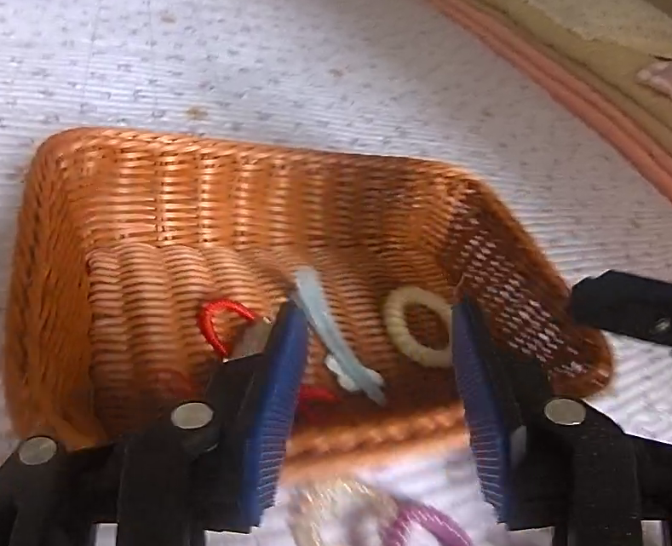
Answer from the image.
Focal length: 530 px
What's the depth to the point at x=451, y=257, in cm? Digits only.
35.8
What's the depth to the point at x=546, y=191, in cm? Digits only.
55.4
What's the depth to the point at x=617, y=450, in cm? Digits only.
6.8
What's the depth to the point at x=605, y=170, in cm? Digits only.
68.9
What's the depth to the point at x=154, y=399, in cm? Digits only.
21.6
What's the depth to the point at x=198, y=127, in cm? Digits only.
40.6
